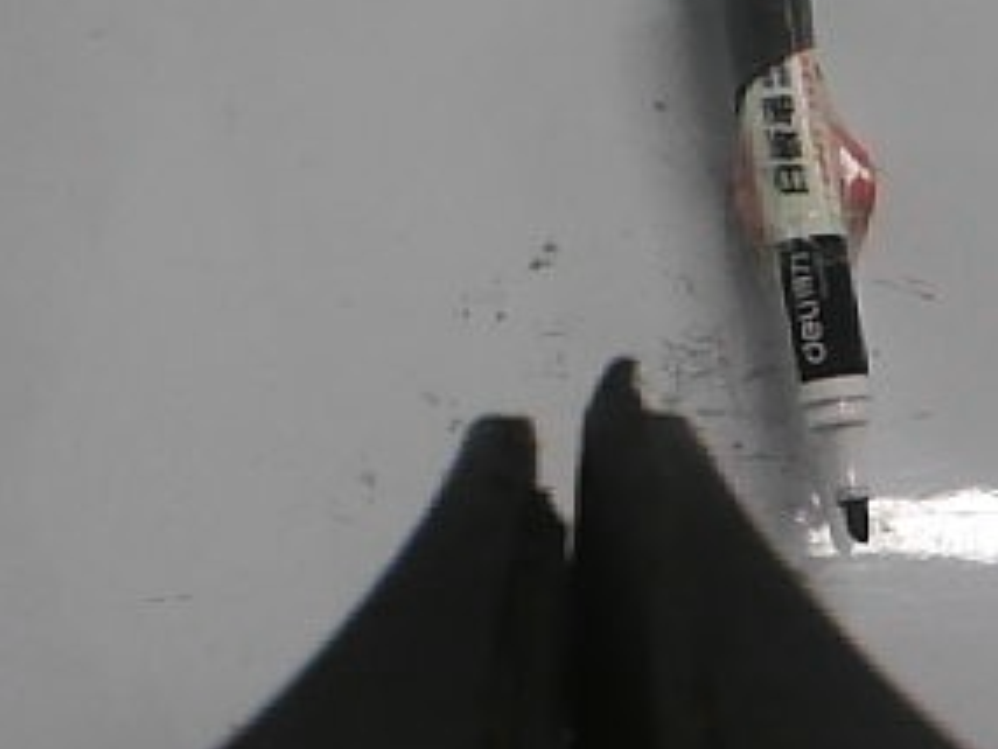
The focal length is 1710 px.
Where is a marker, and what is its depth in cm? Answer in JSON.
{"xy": [807, 173], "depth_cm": 33.9}
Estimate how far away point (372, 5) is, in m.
0.383
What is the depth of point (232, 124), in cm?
37.7
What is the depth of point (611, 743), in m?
0.097
